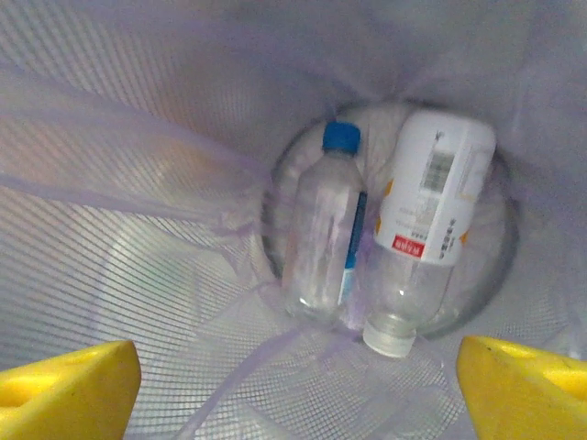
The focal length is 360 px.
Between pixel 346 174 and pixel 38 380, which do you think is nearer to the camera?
pixel 38 380

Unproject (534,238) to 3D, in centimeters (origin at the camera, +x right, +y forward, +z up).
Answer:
(19.6, 29.1, -1.5)

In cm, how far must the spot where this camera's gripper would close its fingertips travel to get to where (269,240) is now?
24.9

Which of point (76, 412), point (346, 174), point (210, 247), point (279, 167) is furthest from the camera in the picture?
point (279, 167)

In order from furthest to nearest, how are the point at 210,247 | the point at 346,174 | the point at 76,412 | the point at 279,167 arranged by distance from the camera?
the point at 279,167 > the point at 346,174 > the point at 210,247 > the point at 76,412

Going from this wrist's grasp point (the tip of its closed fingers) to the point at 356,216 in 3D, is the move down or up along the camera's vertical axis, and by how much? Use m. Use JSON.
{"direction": "up", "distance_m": 0.038}

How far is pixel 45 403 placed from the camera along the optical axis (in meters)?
0.06

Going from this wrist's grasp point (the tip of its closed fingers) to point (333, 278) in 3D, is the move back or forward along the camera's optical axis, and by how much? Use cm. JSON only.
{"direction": "forward", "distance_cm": 19.4}

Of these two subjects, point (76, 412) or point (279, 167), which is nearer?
point (76, 412)

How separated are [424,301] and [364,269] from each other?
0.06m

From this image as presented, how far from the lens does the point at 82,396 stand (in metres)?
0.07

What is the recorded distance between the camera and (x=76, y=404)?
0.07 meters

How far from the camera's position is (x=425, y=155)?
24.2cm

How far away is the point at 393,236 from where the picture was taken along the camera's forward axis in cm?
26.0

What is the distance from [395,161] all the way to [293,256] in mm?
115

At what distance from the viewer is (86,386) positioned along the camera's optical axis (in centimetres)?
7.2

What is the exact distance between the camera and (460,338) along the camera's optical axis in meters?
0.31

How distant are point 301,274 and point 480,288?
15.4 centimetres

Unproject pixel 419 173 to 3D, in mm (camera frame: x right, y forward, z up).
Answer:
(85, 244, 32)

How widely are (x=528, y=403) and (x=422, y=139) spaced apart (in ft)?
0.67

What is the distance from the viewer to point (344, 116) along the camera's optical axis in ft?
1.04

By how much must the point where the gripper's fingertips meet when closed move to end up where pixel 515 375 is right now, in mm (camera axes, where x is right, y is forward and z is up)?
(43, -23, 5)

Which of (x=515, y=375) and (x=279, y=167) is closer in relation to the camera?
(x=515, y=375)

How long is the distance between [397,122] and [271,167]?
0.12 metres

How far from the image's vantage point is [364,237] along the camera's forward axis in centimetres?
30.0

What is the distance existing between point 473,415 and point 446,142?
0.618 feet

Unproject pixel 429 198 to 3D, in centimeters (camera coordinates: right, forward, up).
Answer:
(9.1, 24.2, 1.5)
